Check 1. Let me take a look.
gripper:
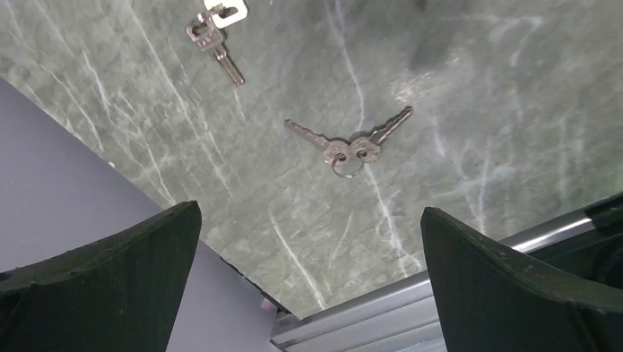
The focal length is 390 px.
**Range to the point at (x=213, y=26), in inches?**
7.8

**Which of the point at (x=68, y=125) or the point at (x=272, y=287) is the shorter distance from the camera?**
point at (x=68, y=125)

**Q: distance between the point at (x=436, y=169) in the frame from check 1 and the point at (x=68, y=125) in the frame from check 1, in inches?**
9.4

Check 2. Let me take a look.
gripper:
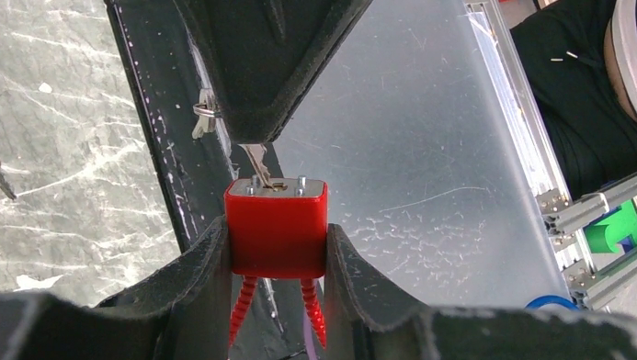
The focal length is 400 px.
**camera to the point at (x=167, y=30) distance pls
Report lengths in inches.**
16.4

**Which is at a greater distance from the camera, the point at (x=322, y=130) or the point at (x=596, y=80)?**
point at (x=596, y=80)

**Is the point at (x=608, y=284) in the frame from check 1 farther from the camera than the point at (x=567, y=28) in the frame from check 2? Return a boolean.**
False

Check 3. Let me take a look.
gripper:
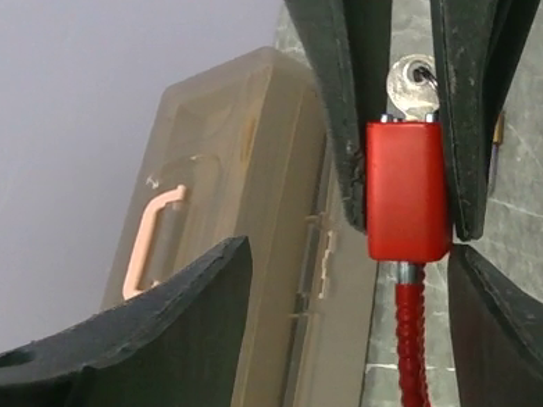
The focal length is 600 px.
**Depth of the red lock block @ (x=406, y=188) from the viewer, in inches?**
5.0

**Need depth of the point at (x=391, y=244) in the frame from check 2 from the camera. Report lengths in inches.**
19.1

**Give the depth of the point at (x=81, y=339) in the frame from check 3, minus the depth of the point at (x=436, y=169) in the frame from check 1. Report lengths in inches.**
-5.5

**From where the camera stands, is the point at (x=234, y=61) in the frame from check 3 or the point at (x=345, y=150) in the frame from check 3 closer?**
point at (x=345, y=150) in the frame from check 3

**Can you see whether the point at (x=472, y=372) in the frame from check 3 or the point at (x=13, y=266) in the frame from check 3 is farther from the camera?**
point at (x=13, y=266) in the frame from check 3

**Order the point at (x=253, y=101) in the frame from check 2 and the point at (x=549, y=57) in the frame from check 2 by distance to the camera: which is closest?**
point at (x=253, y=101) in the frame from check 2

